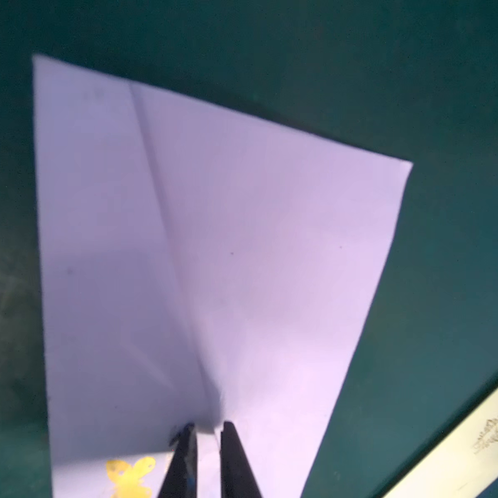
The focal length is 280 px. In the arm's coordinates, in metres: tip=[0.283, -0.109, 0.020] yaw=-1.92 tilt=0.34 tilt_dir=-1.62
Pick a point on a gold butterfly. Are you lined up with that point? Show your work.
Gold butterfly: pixel (126, 476)
Going straight down, the gripper lands at: (202, 403)
Error right in the image ≈ -0.029 m
Error up in the image ≈ -0.023 m
Image right, in the arm's axes = (cos(yaw), sin(yaw)) = (cos(-1.92), sin(-1.92)) = (-0.342, -0.940)
Image up, in the arm's axes = (-sin(yaw), cos(yaw)) = (0.940, -0.342)
Move = error right · image right + error up · image up = -0.029 · (-0.342, -0.940) + (-0.023) · (0.940, -0.342) = (-0.012, 0.035) m
Goal = tip + move = (0.283, -0.109) + (-0.012, 0.035) = (0.271, -0.074) m
Length of the move = √((-0.012)² + 0.035²) = 0.037 m
Lined up (within 0.02 m)? 0.037 ≥ 0.02, so no
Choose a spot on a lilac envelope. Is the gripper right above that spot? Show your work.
Lilac envelope: pixel (218, 223)
Going straight down, the gripper lands at: (202, 403)
Error right in the image ≈ 0.006 m
Error up in the image ≈ 0.062 m
Image right, in the arm's axes = (cos(yaw), sin(yaw)) = (cos(-1.92), sin(-1.92)) = (-0.342, -0.940)
Image up, in the arm's axes = (-sin(yaw), cos(yaw)) = (0.940, -0.342)
Move = error right · image right + error up · image up = 0.006 · (-0.342, -0.940) + 0.062 · (0.940, -0.342) = (0.056, -0.027) m
Goal = tip + move = (0.283, -0.109) + (0.056, -0.027) = (0.339, -0.136) m
Length of the move = √(0.056² + (-0.027)²) = 0.062 m
Lined up (within 0.02 m)? 0.062 ≥ 0.02, so no
